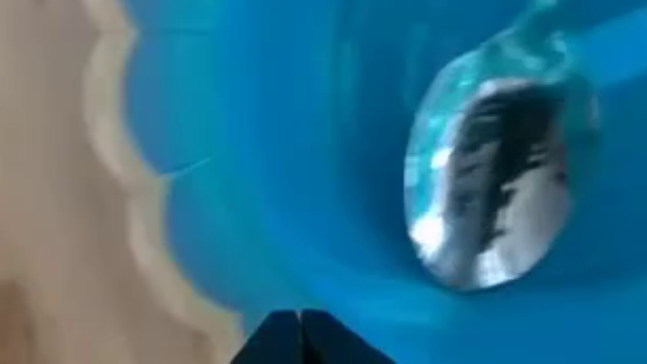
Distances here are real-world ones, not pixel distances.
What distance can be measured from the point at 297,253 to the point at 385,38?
0.053m

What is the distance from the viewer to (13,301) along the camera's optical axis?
0.174 meters

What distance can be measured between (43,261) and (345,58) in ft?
0.306

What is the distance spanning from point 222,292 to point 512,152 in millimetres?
74

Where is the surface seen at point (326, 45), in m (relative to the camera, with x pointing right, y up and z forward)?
(0.000, 0.031, 0.161)

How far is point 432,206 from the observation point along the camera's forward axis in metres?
0.153

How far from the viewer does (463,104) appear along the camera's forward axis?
0.153 m

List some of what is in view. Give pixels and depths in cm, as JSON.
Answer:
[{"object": "pale scalloped plate", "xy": [117, 138], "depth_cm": 16.9}, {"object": "spoon", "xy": [501, 180], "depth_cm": 15.2}]

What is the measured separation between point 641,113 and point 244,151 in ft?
0.285

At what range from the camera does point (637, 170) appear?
15.7 cm

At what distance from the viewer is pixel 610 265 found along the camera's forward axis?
0.518 ft

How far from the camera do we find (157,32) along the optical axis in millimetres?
166

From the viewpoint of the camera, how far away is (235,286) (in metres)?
0.166

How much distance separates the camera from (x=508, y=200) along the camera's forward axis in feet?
0.499

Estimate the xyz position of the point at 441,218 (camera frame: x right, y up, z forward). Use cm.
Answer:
(2.5, -0.8, 15.3)
